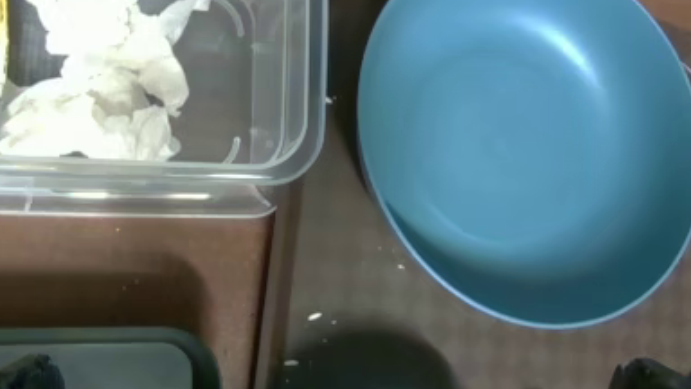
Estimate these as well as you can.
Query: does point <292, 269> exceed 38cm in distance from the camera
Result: Nope.
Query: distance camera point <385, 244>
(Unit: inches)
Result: Approx. 12.4in.
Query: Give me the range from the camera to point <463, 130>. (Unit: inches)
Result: Approx. 13.3in.
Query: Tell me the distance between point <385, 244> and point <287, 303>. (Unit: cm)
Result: Approx. 6.2cm.
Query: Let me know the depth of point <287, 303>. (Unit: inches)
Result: Approx. 11.6in.
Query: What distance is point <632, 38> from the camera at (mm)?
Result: Approx. 335mm.
